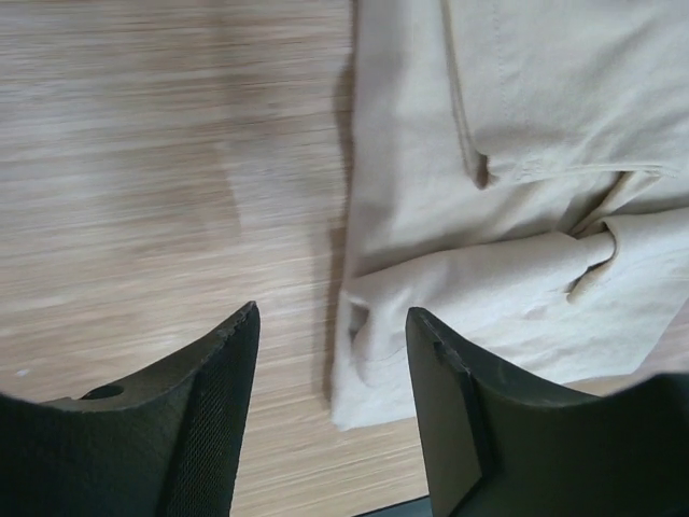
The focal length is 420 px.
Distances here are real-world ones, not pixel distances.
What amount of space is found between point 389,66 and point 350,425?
0.688 ft

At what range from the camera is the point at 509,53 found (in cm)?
13.9

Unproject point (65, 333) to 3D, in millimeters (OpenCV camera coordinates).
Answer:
(-120, 31, 179)

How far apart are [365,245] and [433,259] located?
0.099ft

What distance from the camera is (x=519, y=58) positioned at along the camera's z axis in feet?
0.461

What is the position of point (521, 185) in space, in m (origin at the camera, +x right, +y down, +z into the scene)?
(0.075, -0.032, 0.179)

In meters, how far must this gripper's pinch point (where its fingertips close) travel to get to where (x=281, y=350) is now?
0.084

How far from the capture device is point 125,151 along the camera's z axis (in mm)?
137

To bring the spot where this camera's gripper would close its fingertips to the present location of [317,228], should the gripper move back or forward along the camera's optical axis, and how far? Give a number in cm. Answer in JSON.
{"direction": "forward", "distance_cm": 2.8}

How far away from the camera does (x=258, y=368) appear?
228 millimetres

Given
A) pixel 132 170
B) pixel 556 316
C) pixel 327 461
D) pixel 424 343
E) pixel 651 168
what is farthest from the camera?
pixel 327 461

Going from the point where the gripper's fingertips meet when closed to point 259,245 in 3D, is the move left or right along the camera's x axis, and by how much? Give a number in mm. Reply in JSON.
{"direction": "left", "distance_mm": 32}

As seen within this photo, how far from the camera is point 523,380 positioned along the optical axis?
0.081 meters

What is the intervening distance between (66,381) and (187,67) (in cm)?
16.0

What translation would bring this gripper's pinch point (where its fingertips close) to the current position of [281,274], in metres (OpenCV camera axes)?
(-0.025, -0.012, 0.039)

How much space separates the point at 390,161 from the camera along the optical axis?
0.518 ft

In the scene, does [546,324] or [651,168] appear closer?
[651,168]

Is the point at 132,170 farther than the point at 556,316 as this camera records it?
No

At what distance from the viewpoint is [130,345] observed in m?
0.193

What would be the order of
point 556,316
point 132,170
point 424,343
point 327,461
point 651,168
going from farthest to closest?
point 327,461 > point 556,316 > point 651,168 > point 132,170 > point 424,343

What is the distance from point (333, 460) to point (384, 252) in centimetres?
21.3

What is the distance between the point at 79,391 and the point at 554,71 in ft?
0.812

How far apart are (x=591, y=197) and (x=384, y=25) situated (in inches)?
5.15

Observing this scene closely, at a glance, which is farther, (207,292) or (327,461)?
(327,461)

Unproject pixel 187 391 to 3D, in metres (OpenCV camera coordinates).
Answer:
(-0.029, 0.024, 0.078)

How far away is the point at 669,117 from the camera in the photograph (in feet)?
0.525

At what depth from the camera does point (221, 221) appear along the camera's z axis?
0.163 meters
